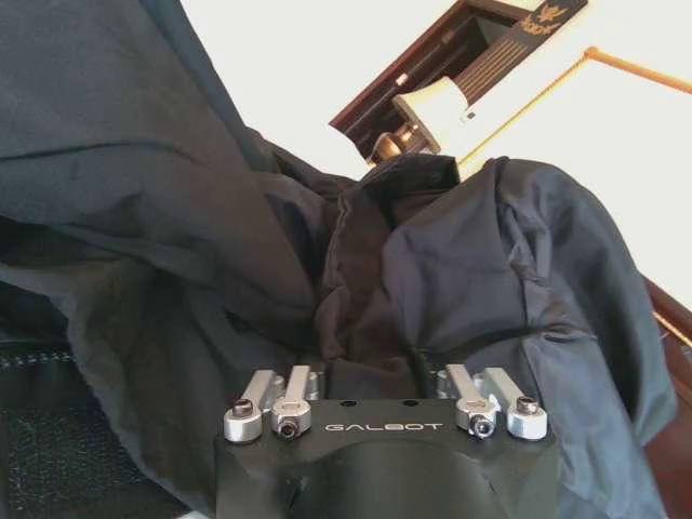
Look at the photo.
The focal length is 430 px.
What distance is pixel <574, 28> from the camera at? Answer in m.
about 2.55 metres
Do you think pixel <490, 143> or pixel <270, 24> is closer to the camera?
pixel <490, 143>
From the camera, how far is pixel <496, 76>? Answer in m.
about 2.74 metres
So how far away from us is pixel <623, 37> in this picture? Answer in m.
about 2.30 metres
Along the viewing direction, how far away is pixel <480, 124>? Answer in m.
about 2.64 metres
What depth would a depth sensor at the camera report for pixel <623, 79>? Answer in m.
about 2.17 metres
